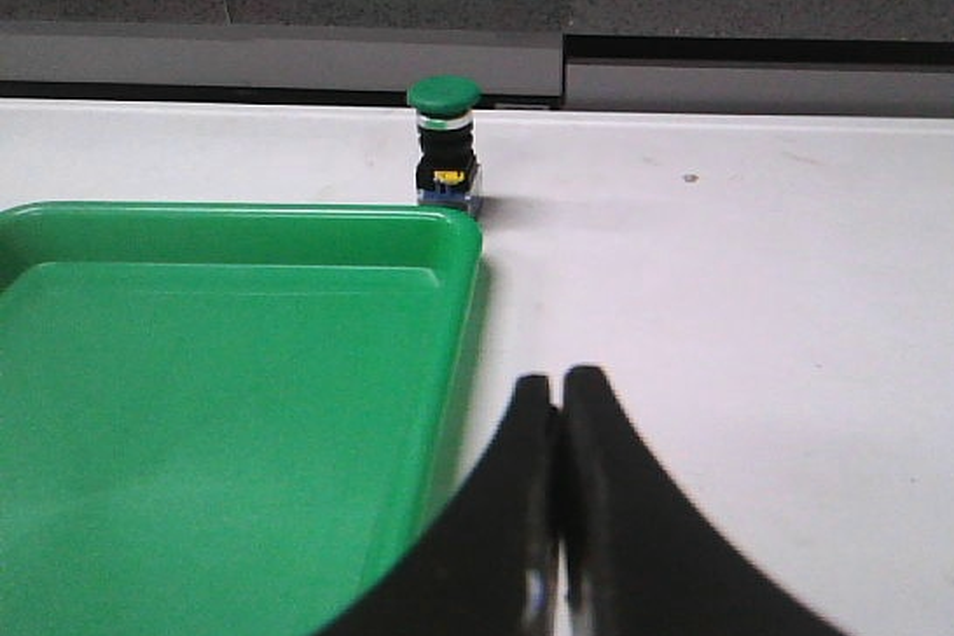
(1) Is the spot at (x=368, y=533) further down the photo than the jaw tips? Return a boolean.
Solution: true
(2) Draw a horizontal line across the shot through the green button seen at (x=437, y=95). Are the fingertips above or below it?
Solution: below
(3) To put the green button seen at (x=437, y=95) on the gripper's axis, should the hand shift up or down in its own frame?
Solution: down
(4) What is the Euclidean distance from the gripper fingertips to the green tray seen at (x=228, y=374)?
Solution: 29.7 centimetres
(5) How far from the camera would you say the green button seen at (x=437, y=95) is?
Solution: 43.9 centimetres
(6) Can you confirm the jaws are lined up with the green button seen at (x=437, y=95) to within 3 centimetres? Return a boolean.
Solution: false
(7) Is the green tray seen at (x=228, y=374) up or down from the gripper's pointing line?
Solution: down
